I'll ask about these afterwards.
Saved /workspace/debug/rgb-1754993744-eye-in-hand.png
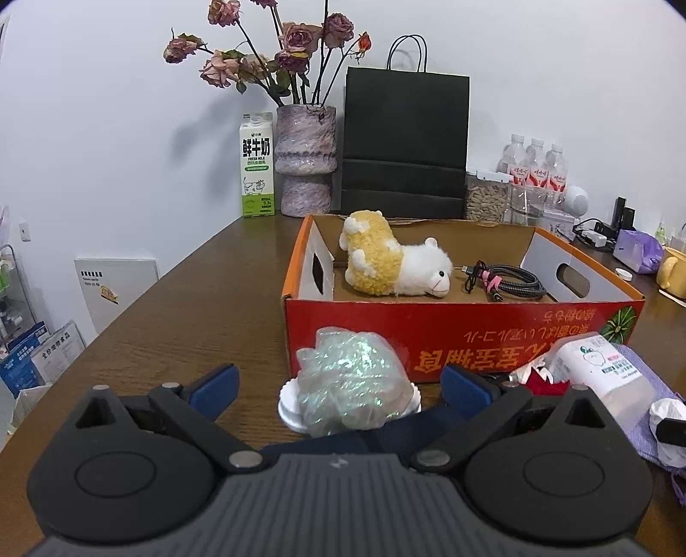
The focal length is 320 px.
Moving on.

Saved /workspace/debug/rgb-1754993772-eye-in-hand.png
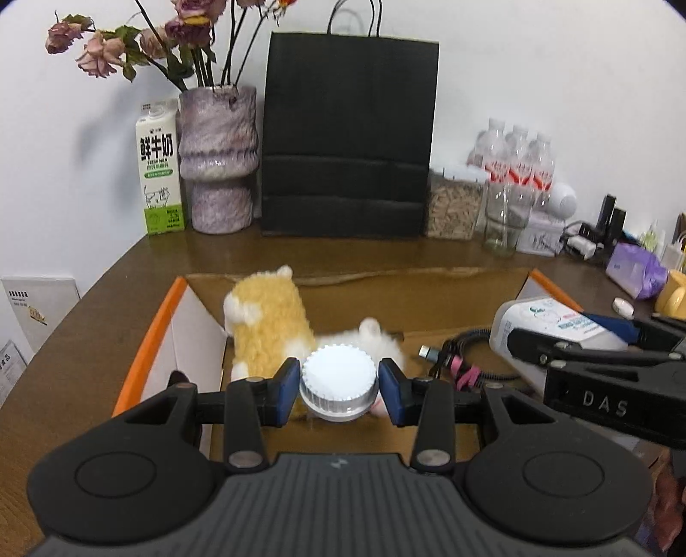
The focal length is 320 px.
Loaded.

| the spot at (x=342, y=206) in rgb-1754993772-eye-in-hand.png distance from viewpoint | 19 inches |
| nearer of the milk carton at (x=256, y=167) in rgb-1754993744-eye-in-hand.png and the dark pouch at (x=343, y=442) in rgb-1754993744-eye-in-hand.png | The dark pouch |
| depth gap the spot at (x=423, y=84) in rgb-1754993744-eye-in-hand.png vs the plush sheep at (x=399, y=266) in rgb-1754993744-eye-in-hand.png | 8 inches |
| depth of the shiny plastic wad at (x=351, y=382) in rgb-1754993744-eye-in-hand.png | 6 inches |
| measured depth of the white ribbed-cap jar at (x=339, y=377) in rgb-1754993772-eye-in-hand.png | 5 inches |
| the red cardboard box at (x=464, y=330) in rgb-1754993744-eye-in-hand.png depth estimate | 8 inches |
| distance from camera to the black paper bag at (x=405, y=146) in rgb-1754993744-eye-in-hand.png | 23 inches |
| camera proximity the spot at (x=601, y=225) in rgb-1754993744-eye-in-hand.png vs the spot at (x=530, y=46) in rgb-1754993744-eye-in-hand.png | The spot at (x=530, y=46) in rgb-1754993744-eye-in-hand.png |
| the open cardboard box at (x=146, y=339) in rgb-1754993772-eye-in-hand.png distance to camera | 7 inches |
